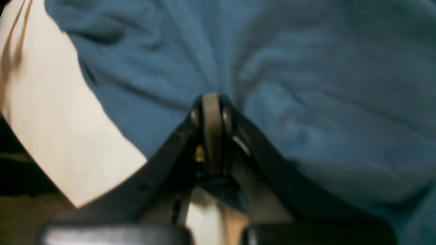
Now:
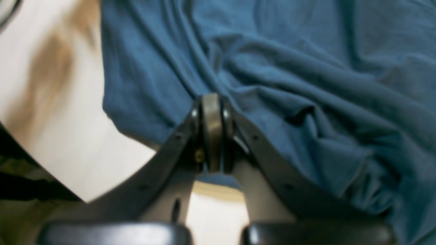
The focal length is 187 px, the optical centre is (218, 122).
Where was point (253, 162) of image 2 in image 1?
on the gripper
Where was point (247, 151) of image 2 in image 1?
on the gripper
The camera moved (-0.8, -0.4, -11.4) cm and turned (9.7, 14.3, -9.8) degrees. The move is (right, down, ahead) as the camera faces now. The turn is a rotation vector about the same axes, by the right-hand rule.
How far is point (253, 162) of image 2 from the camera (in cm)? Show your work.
Match in image 1: it moves with the camera, so can't triangulate
Depth ≈ 7.1 cm
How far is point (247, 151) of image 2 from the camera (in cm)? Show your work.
Match in image 1: it moves with the camera, so can't triangulate
Depth ≈ 7.7 cm
